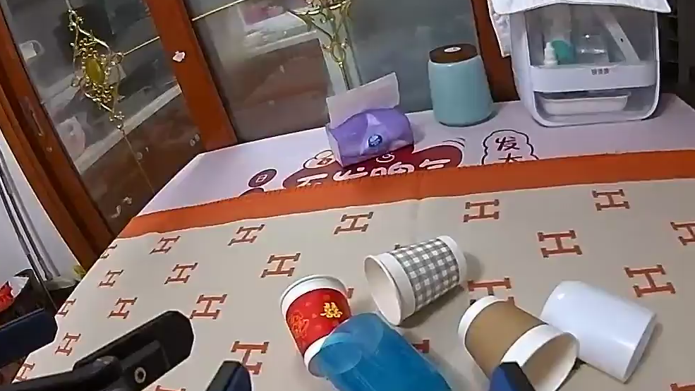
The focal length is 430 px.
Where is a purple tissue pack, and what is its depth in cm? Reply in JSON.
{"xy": [370, 133], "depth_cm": 70.7}
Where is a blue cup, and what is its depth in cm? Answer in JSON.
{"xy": [370, 362], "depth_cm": 33.0}
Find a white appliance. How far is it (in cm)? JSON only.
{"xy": [573, 18], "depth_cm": 56.0}
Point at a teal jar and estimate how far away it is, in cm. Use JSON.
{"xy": [456, 73], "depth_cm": 68.4}
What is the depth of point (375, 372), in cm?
32.5
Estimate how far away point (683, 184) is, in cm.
47.2
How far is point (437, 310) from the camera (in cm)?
42.7
